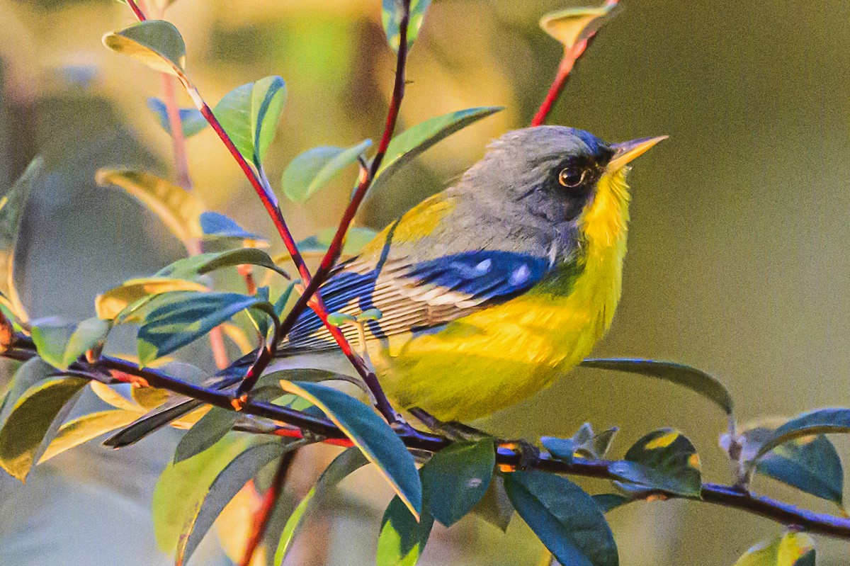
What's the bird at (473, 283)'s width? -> 39 millimeters
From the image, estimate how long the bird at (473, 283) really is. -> 114 millimeters
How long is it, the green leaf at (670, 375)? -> 23 millimeters
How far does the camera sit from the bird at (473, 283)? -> 229 millimeters
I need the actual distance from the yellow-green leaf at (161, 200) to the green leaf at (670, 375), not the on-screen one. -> 87 millimeters
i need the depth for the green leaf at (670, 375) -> 199 millimeters
